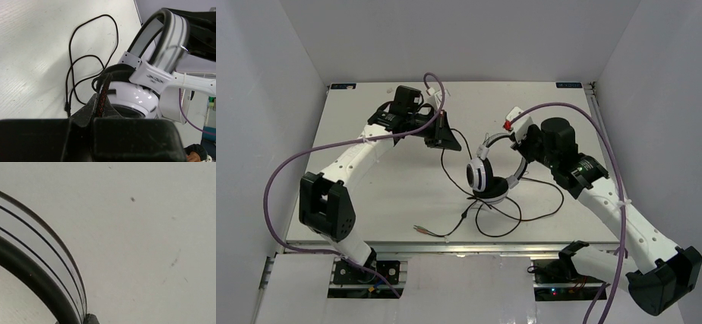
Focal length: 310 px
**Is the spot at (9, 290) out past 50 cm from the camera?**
no

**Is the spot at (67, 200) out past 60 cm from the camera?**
no

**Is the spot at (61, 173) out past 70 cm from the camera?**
no

